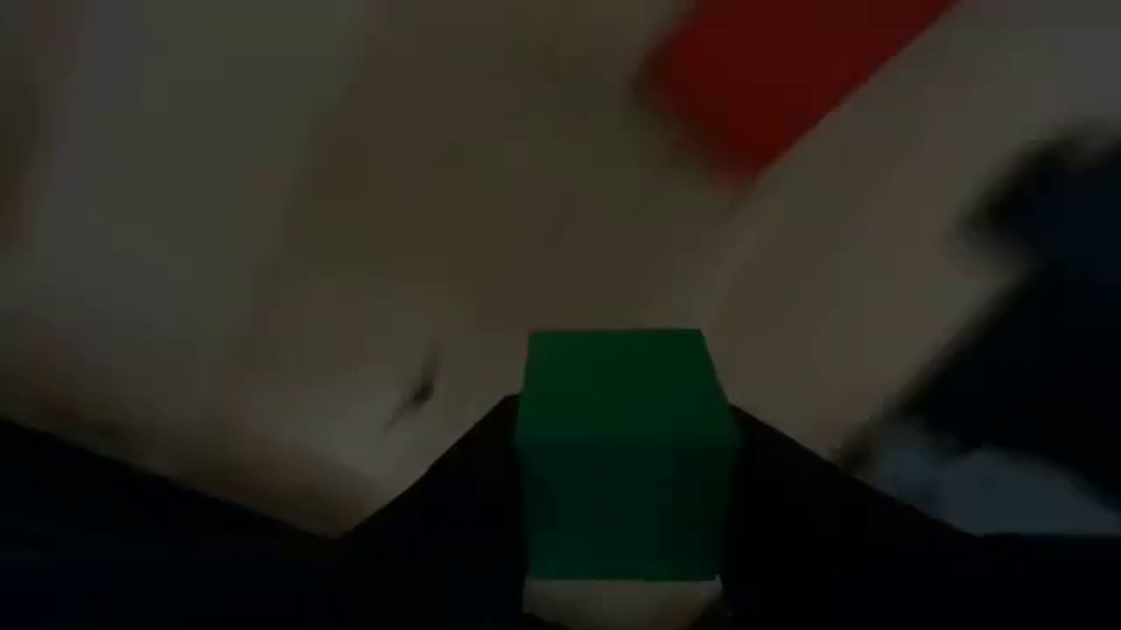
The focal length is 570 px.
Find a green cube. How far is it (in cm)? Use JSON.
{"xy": [627, 440], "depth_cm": 7.5}
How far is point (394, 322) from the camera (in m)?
0.12
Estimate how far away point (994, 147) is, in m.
0.11
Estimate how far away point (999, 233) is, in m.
0.12
